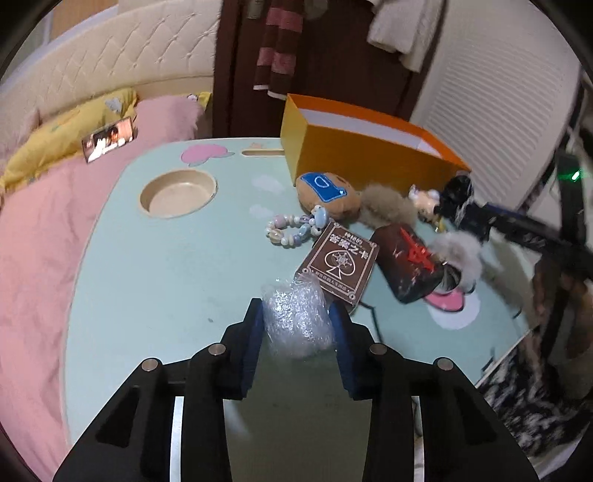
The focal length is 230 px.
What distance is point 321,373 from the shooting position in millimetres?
109

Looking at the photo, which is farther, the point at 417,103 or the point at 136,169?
the point at 417,103

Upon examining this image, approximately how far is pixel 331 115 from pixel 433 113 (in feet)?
2.431

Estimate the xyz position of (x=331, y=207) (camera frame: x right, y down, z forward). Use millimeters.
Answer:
(28, -31, 168)

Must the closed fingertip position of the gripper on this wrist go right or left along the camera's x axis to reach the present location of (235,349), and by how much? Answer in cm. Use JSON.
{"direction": "left", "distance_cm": 2.2}

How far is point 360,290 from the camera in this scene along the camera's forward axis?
127 mm

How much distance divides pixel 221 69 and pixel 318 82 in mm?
350

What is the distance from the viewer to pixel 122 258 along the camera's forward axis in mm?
131

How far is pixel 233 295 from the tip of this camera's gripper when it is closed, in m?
0.037

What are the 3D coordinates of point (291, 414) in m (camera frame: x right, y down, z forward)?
(-0.001, 0.083, 0.091)

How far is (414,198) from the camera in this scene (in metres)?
0.217

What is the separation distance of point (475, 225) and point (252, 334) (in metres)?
0.268

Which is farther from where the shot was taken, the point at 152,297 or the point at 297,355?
the point at 152,297

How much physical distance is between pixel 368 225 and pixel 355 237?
0.053m

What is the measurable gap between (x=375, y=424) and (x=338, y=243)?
113 millimetres

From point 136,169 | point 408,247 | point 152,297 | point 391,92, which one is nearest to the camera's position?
point 152,297

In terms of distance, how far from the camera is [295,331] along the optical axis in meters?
0.099

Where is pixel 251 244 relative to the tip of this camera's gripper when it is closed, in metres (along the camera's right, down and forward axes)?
(-0.031, -0.037, 0.032)

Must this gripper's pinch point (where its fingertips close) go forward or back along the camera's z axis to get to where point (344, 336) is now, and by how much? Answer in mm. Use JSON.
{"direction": "back", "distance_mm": 45}

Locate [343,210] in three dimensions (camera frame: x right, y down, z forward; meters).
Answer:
(0.037, -0.030, 0.171)

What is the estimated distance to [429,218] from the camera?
0.217 m

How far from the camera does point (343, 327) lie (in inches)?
3.58

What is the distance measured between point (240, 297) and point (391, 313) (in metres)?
0.101

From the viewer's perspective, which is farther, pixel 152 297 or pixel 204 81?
pixel 204 81

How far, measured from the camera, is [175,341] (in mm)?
106

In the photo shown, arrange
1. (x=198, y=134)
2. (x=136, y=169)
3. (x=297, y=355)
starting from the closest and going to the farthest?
(x=297, y=355)
(x=136, y=169)
(x=198, y=134)

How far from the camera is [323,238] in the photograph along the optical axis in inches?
5.77
